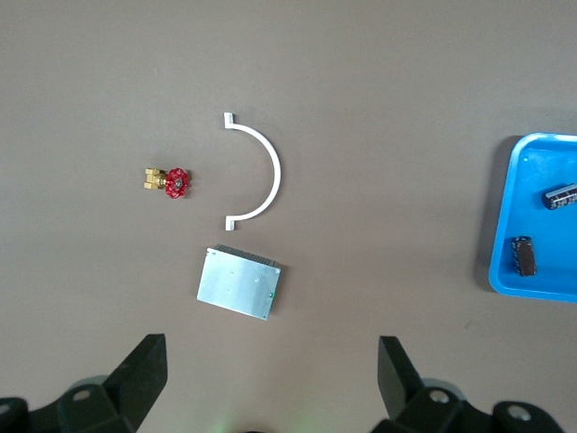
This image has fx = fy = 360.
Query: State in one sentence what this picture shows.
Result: It shows a robot gripper's view of a few hardware-like parts lying on a plain surface beside a blue container.
Query: What's the camera's distance to the grey metal box located at (238, 282)?
Result: Roughly 62.0 cm.
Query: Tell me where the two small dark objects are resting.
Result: They are in the blue container.
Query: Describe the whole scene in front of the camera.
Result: Several objects are spread out on a plain grey-brown surface: a brass fitting with a red knob, a white C-shaped handle-like piece and a silver metal box. On the right, partly out of view, is a blue container with two small dark objects inside. Black gripper parts show at the bottom left and bottom right.
